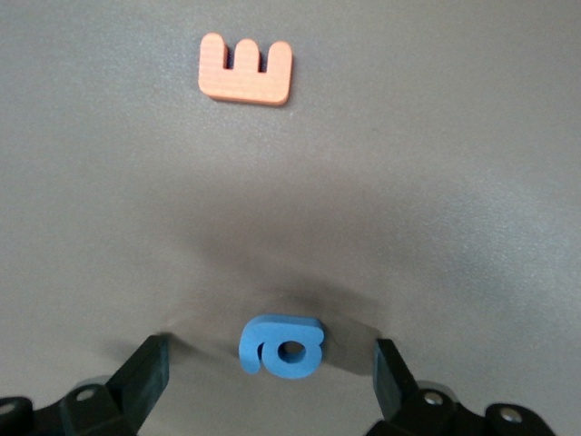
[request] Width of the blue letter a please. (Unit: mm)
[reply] 32 mm.
